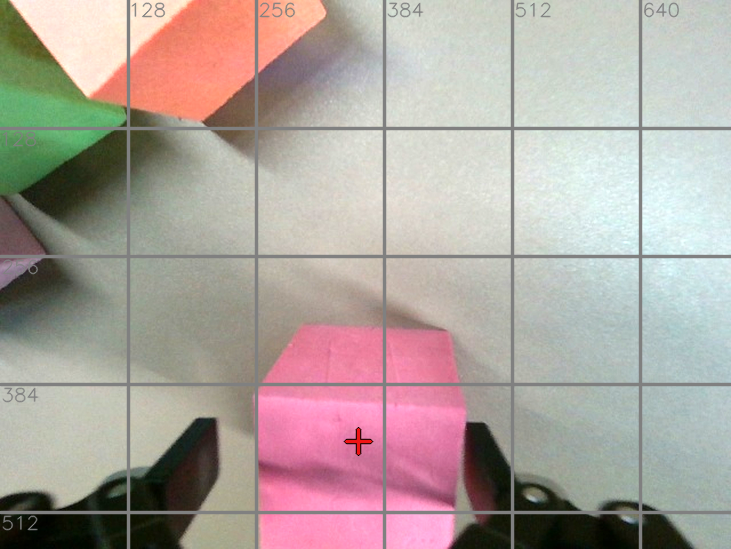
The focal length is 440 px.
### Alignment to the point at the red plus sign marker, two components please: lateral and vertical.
Right by 8 mm; up by 21 mm.

